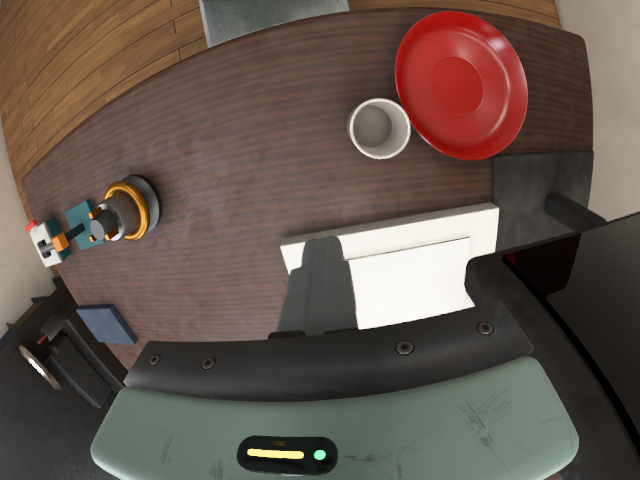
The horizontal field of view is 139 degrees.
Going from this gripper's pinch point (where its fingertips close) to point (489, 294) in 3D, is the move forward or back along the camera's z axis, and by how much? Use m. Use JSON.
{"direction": "forward", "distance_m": 0.104}

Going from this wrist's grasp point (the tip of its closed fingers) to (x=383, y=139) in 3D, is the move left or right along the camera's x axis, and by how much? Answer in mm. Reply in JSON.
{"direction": "right", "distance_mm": 106}

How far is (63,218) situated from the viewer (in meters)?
0.51

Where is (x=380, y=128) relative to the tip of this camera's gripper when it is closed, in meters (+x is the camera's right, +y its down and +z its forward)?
(0.100, -0.197, 0.261)

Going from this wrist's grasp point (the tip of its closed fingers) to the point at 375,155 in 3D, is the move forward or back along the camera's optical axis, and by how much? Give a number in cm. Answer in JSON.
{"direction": "forward", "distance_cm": 19.8}

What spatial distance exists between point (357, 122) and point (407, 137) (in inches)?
4.32

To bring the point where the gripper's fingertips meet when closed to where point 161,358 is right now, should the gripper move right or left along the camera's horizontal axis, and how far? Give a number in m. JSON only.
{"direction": "left", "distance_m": 0.051}

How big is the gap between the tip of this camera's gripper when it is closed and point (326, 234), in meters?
0.34

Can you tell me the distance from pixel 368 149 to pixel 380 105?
0.248ft

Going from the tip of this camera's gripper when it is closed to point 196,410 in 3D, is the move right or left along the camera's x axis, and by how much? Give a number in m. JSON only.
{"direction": "left", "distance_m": 0.031}

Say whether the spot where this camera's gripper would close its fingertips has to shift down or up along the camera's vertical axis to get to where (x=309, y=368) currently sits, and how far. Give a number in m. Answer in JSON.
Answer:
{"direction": "down", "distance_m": 0.022}

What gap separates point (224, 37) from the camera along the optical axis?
77.8 cm

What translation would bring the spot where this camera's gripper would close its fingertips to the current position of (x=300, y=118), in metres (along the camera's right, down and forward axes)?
(-0.036, -0.214, 0.263)

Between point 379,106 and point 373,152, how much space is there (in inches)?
3.55

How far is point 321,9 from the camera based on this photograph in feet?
2.40

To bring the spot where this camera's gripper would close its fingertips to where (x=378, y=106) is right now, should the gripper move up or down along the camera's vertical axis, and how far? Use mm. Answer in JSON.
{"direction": "up", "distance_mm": 229}

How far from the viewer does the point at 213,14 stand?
2.377 feet

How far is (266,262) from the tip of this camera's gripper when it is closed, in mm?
411

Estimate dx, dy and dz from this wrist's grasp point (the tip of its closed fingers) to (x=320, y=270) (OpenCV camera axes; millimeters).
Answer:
(-3, 6, -35)

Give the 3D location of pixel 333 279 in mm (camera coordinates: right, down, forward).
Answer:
(6, 16, 108)
